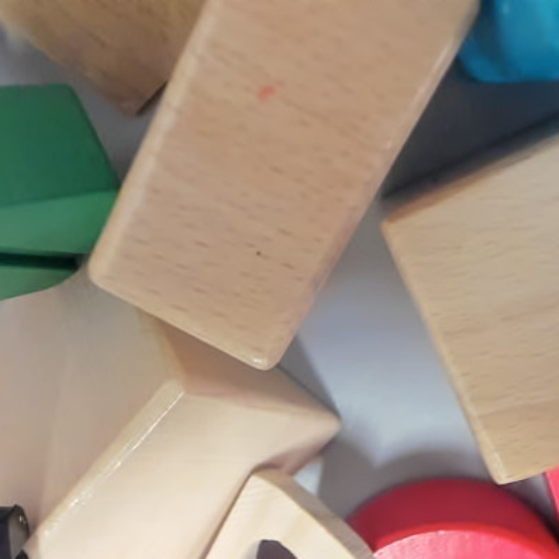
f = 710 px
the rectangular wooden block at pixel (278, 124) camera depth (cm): 7.0
